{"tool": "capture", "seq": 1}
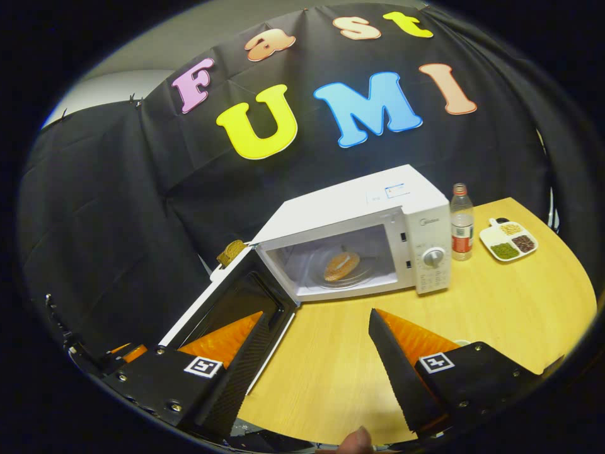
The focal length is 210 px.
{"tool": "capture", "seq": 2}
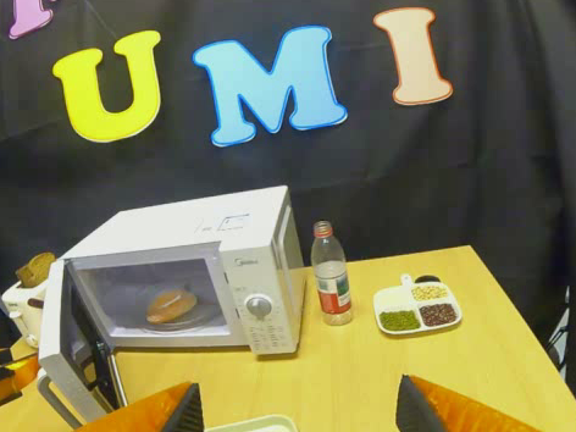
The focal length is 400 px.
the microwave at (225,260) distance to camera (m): 0.576
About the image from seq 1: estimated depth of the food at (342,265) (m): 0.535
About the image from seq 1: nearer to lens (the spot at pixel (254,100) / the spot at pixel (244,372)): spot at pixel (244,372)
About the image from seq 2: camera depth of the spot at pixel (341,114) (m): 0.904
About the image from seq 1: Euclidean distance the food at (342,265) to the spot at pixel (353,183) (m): 0.277
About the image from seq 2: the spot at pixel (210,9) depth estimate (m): 0.829
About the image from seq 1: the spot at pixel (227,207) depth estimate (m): 0.844
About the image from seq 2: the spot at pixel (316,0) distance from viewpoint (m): 0.822
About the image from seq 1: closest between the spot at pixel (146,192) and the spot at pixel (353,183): spot at pixel (353,183)
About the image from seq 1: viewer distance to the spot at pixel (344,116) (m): 0.590
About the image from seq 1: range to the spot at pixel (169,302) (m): 0.922
